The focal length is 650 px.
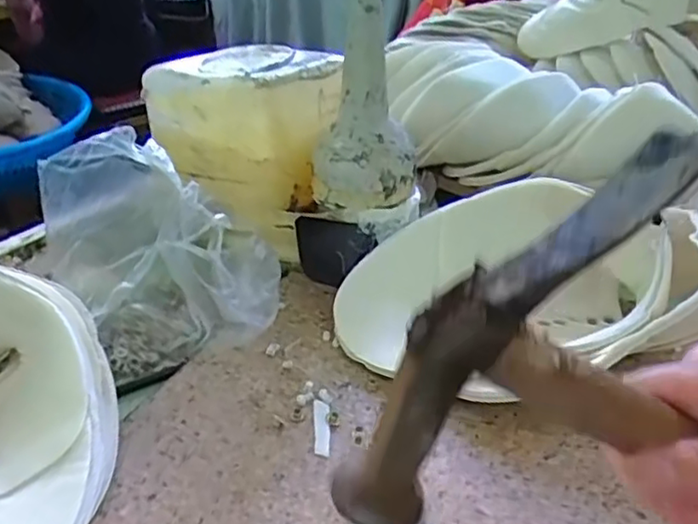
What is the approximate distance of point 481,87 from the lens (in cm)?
64.2

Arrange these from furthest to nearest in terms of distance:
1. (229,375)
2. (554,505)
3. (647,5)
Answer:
(647,5) > (229,375) > (554,505)

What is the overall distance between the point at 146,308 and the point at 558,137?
397mm

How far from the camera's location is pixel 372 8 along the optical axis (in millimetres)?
478

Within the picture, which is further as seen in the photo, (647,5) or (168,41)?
(168,41)

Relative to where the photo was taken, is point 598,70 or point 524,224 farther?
point 598,70

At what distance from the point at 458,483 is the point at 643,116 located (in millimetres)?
392

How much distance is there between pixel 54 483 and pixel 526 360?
0.258 metres

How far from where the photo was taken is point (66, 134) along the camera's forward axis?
1252 millimetres

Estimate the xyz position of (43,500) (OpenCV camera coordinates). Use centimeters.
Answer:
(-15.2, 11.9, 32.3)

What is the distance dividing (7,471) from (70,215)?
0.215 metres

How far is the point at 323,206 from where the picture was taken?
541mm

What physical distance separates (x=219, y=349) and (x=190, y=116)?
209mm

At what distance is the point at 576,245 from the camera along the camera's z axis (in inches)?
7.10

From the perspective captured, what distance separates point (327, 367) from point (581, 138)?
1.082 ft

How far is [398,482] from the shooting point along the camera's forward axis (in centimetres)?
20.7

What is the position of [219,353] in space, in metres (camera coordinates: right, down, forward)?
(-0.093, 0.066, 0.466)

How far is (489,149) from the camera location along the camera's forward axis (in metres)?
0.647

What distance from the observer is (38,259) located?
52.8cm

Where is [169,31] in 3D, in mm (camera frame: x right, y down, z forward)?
(-456, -586, 1651)

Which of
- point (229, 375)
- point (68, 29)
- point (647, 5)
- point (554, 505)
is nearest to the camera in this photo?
point (554, 505)

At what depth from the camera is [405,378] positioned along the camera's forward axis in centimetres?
19.2
